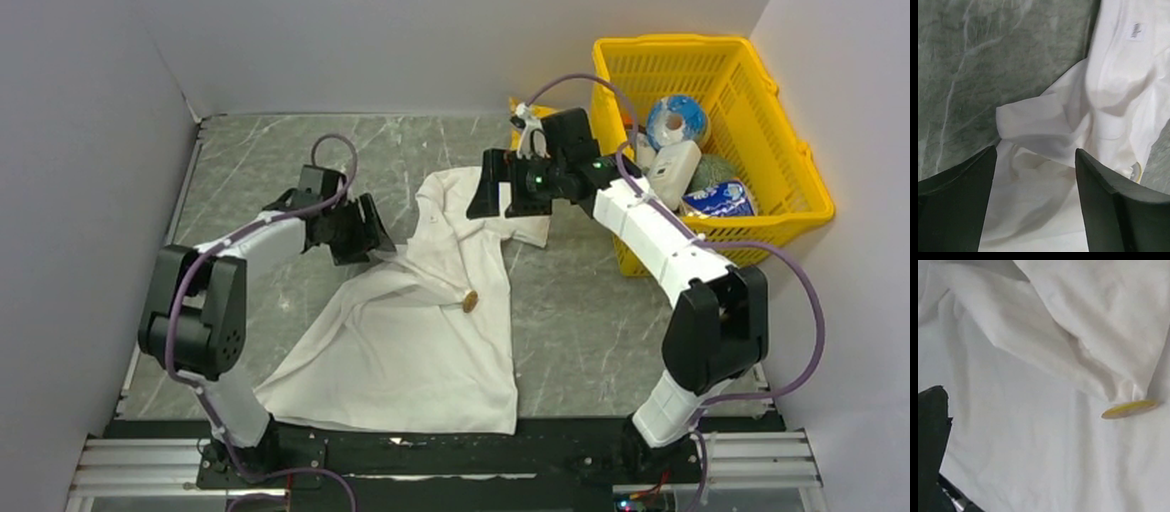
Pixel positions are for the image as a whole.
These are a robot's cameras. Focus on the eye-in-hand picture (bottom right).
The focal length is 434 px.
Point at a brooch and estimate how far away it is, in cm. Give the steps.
Location: (1129, 409)
Endpoints: (1101, 416), (1159, 402)
Apparent span = sqrt((1159 - 1101)^2 + (416 - 402)^2) = 60 px
True span ≈ 4.4 cm
Distance from the camera = focal length * true span / apparent span = 434 * 4.4 / 60 = 31.8 cm
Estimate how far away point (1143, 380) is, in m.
0.31
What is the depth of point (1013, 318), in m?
0.32
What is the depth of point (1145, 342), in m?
0.31
